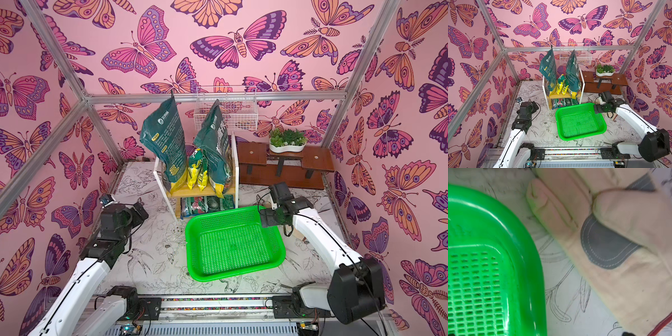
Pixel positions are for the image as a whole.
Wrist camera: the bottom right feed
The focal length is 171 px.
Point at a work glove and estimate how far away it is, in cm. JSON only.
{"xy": [616, 224], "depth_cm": 19.9}
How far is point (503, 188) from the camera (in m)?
0.208
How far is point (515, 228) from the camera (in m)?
0.113
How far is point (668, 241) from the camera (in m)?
0.203
